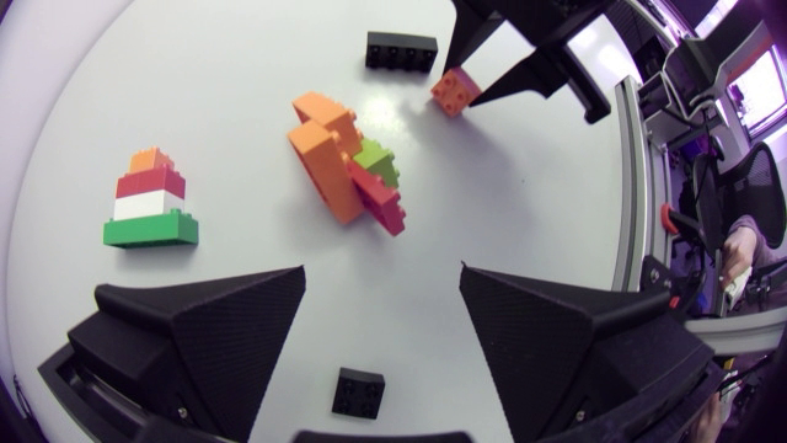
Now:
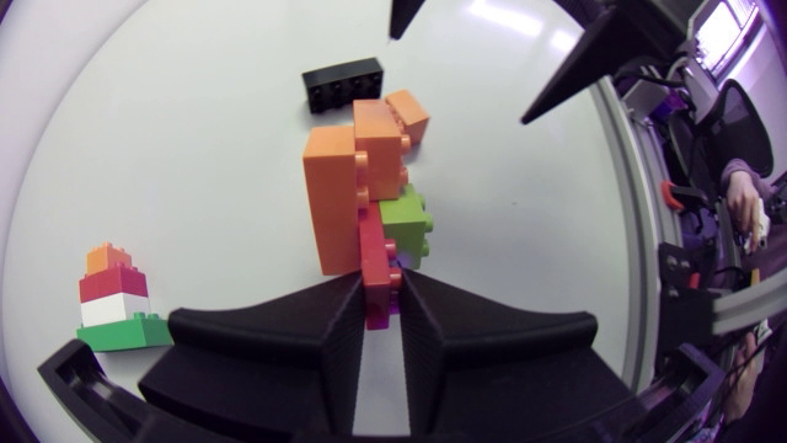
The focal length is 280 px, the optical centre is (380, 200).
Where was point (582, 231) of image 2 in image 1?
[579, 223]
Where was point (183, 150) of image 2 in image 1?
[244, 78]
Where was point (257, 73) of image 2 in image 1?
[321, 23]
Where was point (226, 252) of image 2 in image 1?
[272, 168]
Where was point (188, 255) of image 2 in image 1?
[235, 166]
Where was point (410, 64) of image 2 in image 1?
hidden
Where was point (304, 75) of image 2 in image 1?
[369, 33]
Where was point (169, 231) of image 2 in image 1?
[219, 144]
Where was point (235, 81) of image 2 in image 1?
[300, 27]
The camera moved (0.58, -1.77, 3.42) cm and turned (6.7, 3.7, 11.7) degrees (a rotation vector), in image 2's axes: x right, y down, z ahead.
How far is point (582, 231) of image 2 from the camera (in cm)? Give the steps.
Same point in image 1: (579, 223)
Lens distortion: too large to triangulate
Estimated depth ≈ 19.8 cm
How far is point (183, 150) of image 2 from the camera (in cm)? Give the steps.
Same point in image 1: (244, 78)
Lens distortion: too large to triangulate
Estimated depth ≈ 19.6 cm
